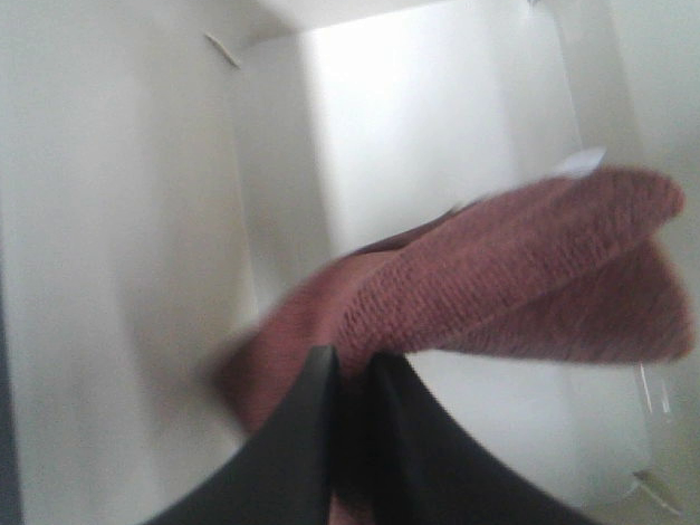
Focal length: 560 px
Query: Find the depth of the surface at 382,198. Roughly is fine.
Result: Around 36 cm.
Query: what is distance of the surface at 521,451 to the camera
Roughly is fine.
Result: Around 34 cm.
